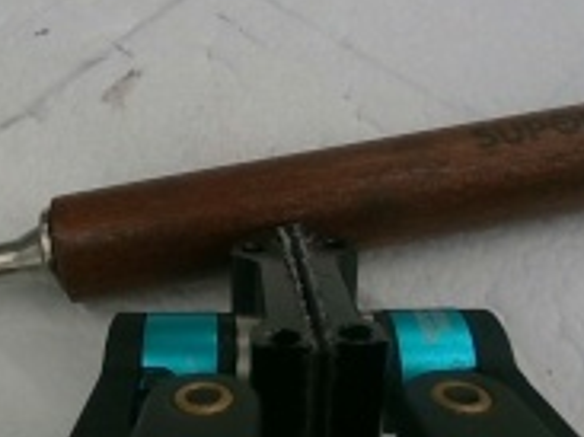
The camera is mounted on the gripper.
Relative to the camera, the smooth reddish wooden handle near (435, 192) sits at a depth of 0.119 metres.
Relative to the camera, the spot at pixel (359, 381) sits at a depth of 0.075 metres.
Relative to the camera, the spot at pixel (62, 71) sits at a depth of 0.135 metres.
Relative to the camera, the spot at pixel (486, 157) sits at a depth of 0.122 metres.
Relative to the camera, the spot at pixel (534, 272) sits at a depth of 0.116 metres.
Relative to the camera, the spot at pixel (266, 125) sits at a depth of 0.129 metres.
